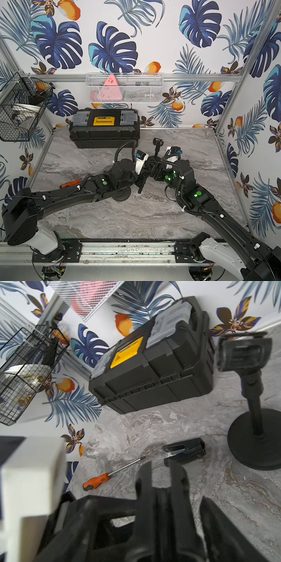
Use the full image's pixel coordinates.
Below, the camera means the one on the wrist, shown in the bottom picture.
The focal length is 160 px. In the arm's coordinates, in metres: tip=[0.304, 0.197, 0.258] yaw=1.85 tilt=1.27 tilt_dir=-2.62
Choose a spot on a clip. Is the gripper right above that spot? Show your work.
Clip: pixel (254, 353)
Spot straight below the gripper: (248, 545)
Error right in the picture: about 0.099 m
Error up in the picture: about 0.131 m
Picture right, in the arm's axes = (cos(yaw), sin(yaw)) = (cos(1.85), sin(1.85)) = (-0.276, 0.961)
Picture up, in the arm's axes = (-sin(yaw), cos(yaw)) = (-0.961, -0.276)
Move = error right * picture right + error up * picture up = 0.099 * (-0.276, 0.961) + 0.131 * (-0.961, -0.276) = (-0.153, 0.059) m
Target = tip + move = (0.304, 0.197) + (-0.153, 0.059) = (0.151, 0.256) m
Length of the move = sqrt((-0.153)^2 + 0.059^2) = 0.164 m
Lined up (within 0.02 m)? 0.164 >= 0.02, so no
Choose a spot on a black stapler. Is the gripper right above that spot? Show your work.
Black stapler: pixel (184, 451)
Spot straight below the gripper: (248, 545)
Error right in the picture: about -0.069 m
Error up in the picture: about 0.164 m
Picture right, in the arm's axes = (cos(yaw), sin(yaw)) = (cos(1.85), sin(1.85)) = (-0.276, 0.961)
Picture up, in the arm's axes = (-sin(yaw), cos(yaw)) = (-0.961, -0.276)
Move = error right * picture right + error up * picture up = -0.069 * (-0.276, 0.961) + 0.164 * (-0.961, -0.276) = (-0.139, -0.112) m
Target = tip + move = (0.304, 0.197) + (-0.139, -0.112) = (0.165, 0.085) m
Length of the move = sqrt((-0.139)^2 + (-0.112)^2) = 0.179 m
Lined up (within 0.02 m)? 0.179 >= 0.02, so no
